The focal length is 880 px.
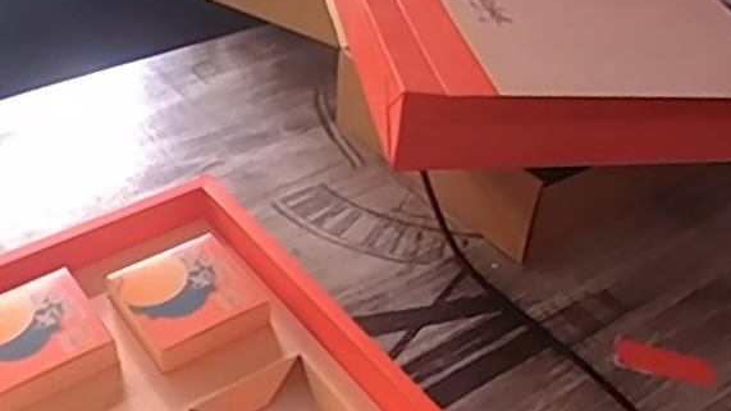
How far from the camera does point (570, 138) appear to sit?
0.689m

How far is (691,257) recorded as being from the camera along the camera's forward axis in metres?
0.765

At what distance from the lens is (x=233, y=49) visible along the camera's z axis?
994 millimetres

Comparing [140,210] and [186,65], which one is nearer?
[140,210]

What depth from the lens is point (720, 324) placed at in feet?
2.314

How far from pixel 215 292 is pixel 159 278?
0.148ft

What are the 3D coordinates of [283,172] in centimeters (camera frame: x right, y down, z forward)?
(-7.7, -3.1, 81.8)

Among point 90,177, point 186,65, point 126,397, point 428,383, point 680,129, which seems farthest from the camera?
point 186,65

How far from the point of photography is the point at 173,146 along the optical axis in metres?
0.829

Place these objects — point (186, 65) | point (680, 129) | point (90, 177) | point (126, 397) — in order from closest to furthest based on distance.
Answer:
point (126, 397)
point (680, 129)
point (90, 177)
point (186, 65)

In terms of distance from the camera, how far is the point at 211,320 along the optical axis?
59.4cm

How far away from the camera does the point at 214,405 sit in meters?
0.582

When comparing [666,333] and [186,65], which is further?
[186,65]

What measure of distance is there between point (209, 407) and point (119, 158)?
319mm

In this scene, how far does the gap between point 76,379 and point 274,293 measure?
152 mm

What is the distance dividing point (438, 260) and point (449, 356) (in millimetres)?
101

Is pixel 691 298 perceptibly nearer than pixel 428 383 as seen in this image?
No

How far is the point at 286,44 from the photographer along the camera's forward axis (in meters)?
0.998

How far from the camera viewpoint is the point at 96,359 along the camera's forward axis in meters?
0.569

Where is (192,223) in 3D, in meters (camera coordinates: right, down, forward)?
(-0.137, 0.014, 0.688)

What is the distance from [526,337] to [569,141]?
0.504 ft

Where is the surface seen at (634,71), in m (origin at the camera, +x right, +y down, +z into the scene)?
(0.243, -0.122, 0.813)

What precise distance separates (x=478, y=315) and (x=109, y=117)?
0.418 metres
